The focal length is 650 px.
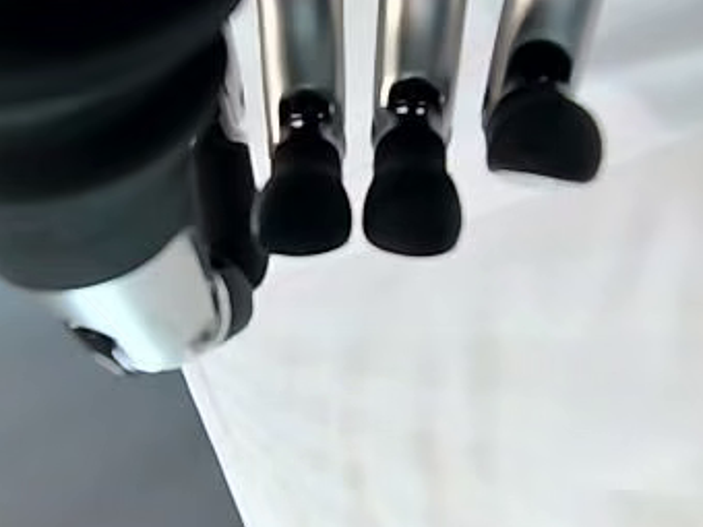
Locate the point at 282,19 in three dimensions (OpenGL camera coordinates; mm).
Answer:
(-13, 46, -119)

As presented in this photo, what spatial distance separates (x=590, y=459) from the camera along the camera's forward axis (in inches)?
10.53

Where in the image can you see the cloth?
[677,379]

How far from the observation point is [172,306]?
11.4 cm

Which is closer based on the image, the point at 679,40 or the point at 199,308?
the point at 199,308

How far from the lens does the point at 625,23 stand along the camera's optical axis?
0.572ft

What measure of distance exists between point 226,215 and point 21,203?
0.252ft

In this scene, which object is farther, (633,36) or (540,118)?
(633,36)

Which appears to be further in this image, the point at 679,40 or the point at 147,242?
the point at 679,40

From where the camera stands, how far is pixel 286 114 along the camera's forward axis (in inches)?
5.28

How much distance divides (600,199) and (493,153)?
9.6cm

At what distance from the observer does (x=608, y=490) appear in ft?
0.865

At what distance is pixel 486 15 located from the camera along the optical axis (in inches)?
9.47

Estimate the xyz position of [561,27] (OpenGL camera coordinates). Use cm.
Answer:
(3.7, 4.2, -11.6)

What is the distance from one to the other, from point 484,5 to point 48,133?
0.205m

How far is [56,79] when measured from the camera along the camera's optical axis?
5.9cm

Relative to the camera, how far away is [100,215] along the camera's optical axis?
0.261 feet

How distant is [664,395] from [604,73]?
0.105 meters
